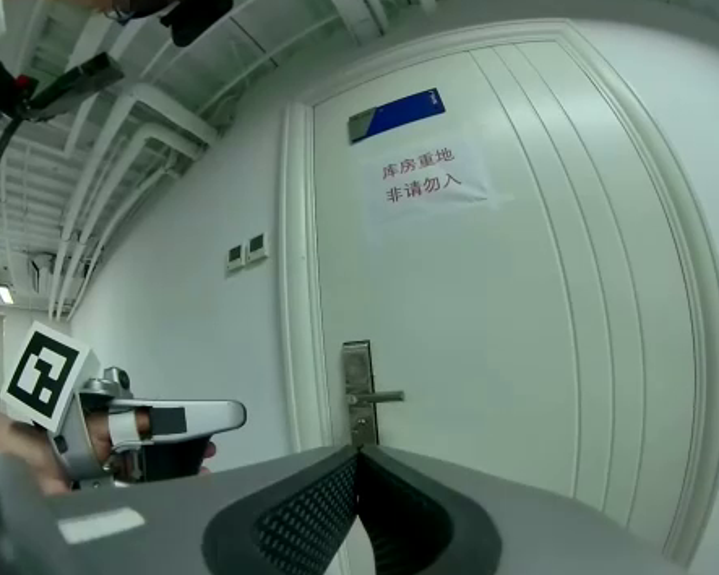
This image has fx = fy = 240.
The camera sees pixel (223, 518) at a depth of 4.0 cm.
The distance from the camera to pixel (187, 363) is 85.3 cm.
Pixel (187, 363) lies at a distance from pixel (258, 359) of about 44.9 cm.
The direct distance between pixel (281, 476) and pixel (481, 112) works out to 79.3 cm.
